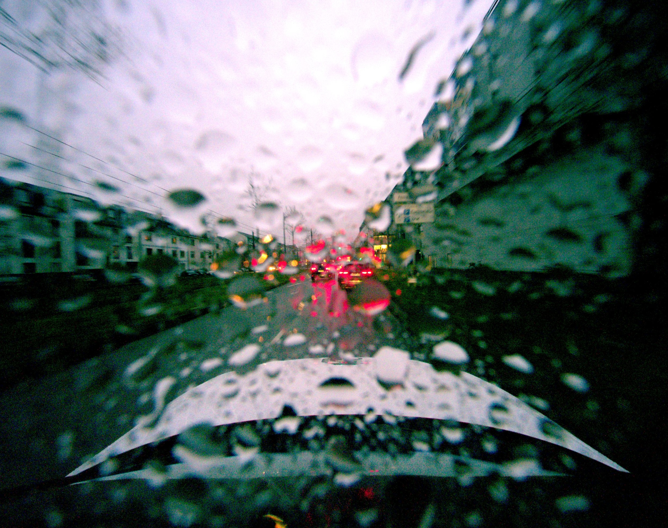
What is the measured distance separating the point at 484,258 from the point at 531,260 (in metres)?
6.32

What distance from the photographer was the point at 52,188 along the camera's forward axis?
499 cm

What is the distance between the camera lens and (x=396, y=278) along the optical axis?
18214mm

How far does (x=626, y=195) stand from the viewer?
12.7 metres

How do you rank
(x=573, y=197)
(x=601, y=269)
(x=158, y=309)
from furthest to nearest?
(x=573, y=197) > (x=601, y=269) > (x=158, y=309)

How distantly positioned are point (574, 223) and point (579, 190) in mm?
1949

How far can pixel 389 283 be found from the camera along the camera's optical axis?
47.0 feet

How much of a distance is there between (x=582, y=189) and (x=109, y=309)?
24.1 metres

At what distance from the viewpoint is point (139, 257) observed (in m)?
46.8

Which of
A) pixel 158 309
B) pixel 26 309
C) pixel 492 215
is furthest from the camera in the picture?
pixel 492 215

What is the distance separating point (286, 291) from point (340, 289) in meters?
3.34

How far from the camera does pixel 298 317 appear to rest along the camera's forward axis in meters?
7.20

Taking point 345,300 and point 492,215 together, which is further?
point 492,215

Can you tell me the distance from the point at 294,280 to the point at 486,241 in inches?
759

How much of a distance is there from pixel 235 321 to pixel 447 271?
31.8ft

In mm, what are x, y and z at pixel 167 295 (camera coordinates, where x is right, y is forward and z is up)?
(-8349, 12217, -1576)

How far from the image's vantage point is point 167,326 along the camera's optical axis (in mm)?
6220

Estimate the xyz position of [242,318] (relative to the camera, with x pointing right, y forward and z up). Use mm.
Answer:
(-2762, 7186, -1589)

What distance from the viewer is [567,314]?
5504mm

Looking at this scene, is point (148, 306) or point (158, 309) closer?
point (158, 309)

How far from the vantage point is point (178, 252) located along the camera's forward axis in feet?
190

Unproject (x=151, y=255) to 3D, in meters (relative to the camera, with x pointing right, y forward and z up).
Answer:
(-37.31, 49.95, 1.39)

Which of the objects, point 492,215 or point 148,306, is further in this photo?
point 492,215
